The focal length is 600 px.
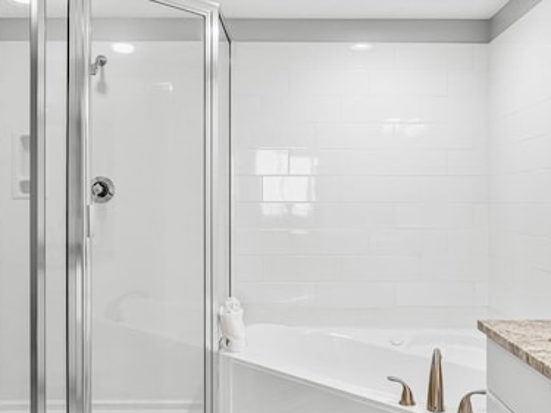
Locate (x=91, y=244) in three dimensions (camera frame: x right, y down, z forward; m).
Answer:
(-0.76, 0.16, 2.53)

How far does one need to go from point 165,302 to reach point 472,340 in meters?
1.72

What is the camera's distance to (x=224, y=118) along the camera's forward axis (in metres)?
3.51

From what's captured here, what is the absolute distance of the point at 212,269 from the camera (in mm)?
2929

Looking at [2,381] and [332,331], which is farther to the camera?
[332,331]

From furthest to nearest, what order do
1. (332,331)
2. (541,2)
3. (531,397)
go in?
(332,331) > (541,2) > (531,397)

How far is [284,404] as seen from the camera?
272 centimetres

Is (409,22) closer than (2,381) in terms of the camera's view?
No

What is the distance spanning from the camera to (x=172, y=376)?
279 cm

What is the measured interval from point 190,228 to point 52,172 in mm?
696

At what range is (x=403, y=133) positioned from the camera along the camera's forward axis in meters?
3.60

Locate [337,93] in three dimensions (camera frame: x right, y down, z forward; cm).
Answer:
(37, -68, 360)

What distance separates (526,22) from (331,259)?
1669 mm

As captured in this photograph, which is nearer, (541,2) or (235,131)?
(541,2)

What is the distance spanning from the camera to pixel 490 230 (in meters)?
3.58

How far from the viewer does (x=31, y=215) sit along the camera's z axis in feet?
7.77

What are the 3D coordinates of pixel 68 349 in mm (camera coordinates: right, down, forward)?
(-823, 567, 2433)

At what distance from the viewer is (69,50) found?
95.7 inches

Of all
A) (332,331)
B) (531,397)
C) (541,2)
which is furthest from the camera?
(332,331)

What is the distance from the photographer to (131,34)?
2621mm

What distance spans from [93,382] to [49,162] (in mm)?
917

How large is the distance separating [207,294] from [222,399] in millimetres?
527

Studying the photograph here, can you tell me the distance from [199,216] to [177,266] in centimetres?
26
